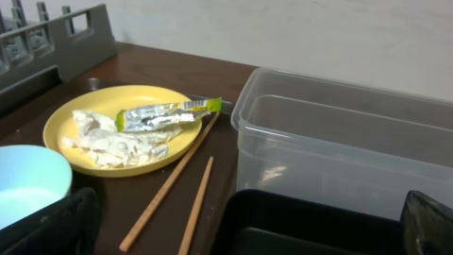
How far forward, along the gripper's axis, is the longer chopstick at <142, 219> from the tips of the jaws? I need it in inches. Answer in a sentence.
Ignoring sideways offset, the longer chopstick at <142, 219> is ahead of the fingertips along the approach axis by 5.5 inches.
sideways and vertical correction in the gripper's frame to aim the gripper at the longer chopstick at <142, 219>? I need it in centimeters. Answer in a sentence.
In the end effector's frame, pointing the fingers straight at the longer chopstick at <142, 219> calls for a shift of 9.6 centimeters left and 14.2 centimeters down.
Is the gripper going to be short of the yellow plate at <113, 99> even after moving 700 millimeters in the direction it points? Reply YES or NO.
NO
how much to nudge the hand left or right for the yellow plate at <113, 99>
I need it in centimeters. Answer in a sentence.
To line the gripper up with the yellow plate at <113, 99>, it needs to move 19.1 centimeters left.
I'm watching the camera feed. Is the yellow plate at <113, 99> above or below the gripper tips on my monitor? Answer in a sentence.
In the 2D image, the yellow plate at <113, 99> is above the gripper tips.
